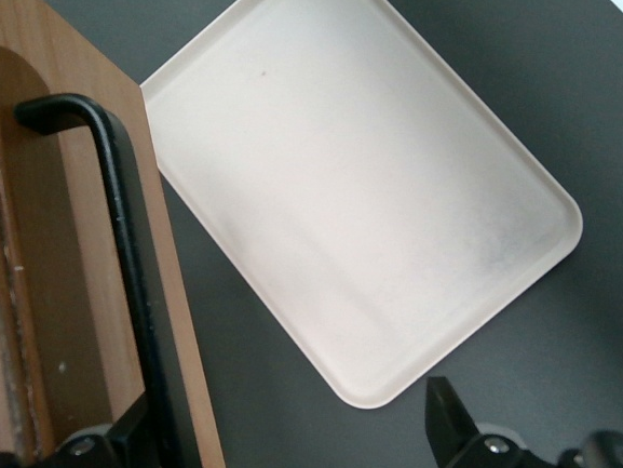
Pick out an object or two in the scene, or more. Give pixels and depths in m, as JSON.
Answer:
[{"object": "tray", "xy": [352, 187], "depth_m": 0.386}, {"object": "handle", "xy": [137, 273], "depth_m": 0.119}]

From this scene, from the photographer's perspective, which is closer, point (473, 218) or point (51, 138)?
point (51, 138)

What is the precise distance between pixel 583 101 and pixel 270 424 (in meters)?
0.41

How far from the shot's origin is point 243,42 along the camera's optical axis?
0.41 metres

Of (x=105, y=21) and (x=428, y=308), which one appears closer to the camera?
(x=428, y=308)

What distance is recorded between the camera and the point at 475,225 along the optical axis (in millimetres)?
370

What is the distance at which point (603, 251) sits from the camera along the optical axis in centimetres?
35.4

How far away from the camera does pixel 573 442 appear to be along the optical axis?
1.135 feet

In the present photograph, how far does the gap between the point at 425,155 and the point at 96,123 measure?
0.31 m

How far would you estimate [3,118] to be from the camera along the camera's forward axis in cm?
13.0

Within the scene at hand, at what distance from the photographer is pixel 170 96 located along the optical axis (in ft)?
1.36

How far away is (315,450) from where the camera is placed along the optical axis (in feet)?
1.23

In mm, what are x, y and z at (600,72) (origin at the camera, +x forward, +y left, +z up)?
(364, -260, 145)

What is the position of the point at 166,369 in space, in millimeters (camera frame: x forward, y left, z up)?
(120, 42, -39)

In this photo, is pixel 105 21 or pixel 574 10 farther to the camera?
pixel 105 21

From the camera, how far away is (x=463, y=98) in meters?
0.38

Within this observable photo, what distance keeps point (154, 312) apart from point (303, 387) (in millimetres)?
288

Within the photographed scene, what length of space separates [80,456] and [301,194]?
314mm
